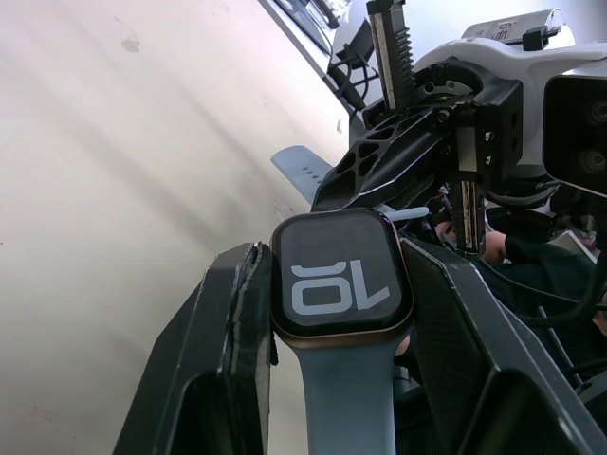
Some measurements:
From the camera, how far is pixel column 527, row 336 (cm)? I'd say 6.0 centimetres.
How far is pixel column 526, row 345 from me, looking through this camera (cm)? The depth is 5.9 centimetres.
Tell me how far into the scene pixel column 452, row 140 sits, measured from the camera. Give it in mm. Roughly 141 millimetres from the viewpoint.
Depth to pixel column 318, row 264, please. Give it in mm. Roughly 94 millimetres.
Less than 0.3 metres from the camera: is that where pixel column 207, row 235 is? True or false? True
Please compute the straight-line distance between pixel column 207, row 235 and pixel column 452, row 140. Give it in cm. Roughly 12.1 centimetres.
